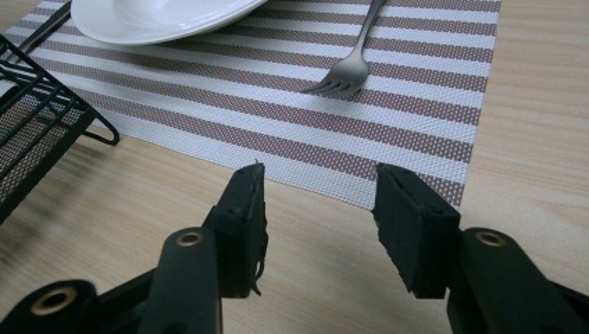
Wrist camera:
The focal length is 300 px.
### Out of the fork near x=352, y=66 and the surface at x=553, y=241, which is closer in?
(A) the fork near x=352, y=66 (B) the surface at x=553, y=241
(B) the surface at x=553, y=241

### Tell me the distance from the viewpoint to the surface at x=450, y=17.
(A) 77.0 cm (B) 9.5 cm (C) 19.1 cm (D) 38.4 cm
(C) 19.1 cm

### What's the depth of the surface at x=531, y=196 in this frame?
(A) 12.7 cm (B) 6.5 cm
(A) 12.7 cm

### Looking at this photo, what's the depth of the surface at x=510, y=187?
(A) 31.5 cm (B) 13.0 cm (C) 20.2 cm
(B) 13.0 cm

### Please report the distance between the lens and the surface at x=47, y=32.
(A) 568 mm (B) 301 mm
(B) 301 mm

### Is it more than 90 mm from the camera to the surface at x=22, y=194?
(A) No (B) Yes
(B) Yes

